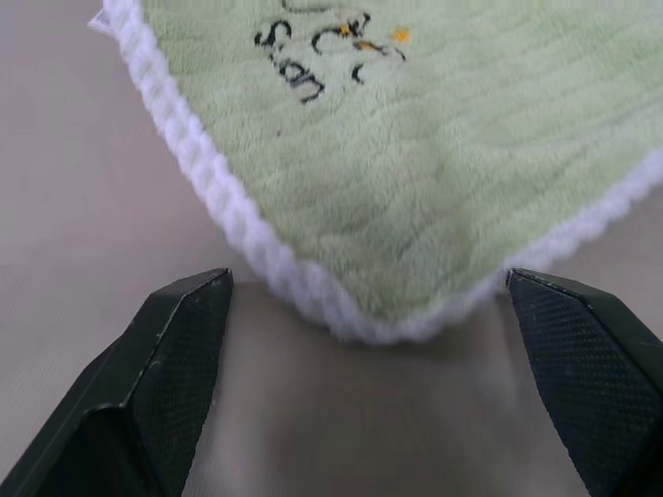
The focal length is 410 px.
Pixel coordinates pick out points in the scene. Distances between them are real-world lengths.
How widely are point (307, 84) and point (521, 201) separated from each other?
0.068 metres

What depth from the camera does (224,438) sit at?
85 mm

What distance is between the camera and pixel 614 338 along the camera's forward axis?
0.211 ft

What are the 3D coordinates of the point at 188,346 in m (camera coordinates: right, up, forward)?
(-0.026, -0.017, 0.073)

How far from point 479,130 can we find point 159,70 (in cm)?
9.1

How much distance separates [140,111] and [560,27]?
0.142 meters

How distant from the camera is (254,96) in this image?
113mm

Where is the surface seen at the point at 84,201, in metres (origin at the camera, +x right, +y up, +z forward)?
(-0.065, 0.013, 0.107)

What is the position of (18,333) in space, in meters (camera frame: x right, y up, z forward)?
(-0.070, -0.019, 0.090)

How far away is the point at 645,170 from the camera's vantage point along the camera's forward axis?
0.112 m

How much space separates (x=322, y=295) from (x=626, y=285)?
0.080 meters

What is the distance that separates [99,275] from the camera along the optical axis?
9.8 cm

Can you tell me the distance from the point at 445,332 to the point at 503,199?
1.49 inches

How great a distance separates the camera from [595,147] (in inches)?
4.52

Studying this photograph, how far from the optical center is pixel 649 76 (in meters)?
0.131

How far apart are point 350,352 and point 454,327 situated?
0.084ft

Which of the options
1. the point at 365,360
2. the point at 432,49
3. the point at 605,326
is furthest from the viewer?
the point at 432,49

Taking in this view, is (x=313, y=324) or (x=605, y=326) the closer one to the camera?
(x=605, y=326)

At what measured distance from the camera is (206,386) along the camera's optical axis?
0.271 feet

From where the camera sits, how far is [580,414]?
72 millimetres

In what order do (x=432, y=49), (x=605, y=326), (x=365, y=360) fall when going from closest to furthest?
(x=605, y=326)
(x=365, y=360)
(x=432, y=49)

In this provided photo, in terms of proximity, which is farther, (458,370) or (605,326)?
(458,370)
